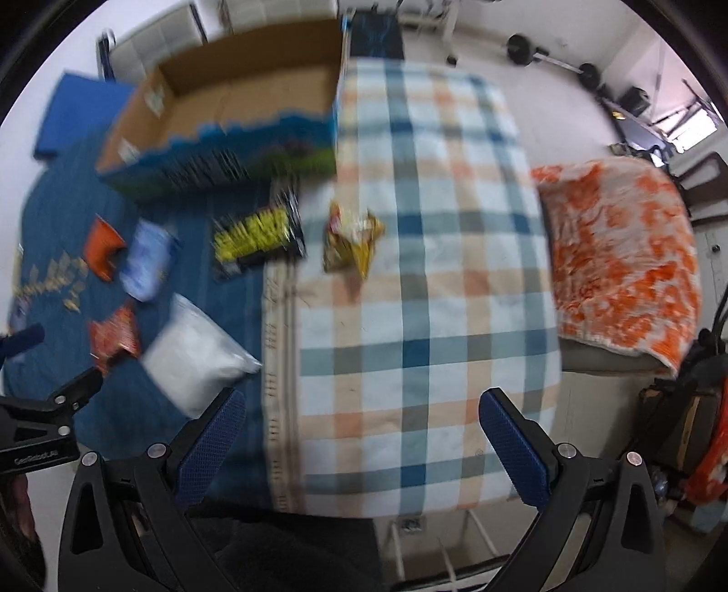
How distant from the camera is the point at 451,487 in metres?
0.305

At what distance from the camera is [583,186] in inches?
16.80

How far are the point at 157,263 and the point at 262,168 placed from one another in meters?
0.201

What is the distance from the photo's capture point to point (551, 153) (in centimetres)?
103.9

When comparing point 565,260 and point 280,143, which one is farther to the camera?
point 565,260

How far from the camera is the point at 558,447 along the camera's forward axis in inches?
2.72

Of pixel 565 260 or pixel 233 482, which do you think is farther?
pixel 565 260

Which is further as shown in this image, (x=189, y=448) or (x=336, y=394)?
(x=336, y=394)

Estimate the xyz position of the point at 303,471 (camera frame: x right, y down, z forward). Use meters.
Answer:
(-0.077, 0.210, 0.310)

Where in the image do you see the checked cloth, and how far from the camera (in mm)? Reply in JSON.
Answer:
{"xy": [432, 342], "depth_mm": 328}

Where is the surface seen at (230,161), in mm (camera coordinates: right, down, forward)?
(-170, -186, 295)

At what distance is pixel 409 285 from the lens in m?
0.337

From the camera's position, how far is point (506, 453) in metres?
0.088

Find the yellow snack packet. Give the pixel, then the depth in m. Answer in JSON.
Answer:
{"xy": [351, 239], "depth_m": 0.305}

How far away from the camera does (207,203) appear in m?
0.346

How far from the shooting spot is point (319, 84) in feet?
1.232

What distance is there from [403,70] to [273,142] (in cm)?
33.3

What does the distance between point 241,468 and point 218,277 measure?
10.27 inches

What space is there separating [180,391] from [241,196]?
0.890 feet
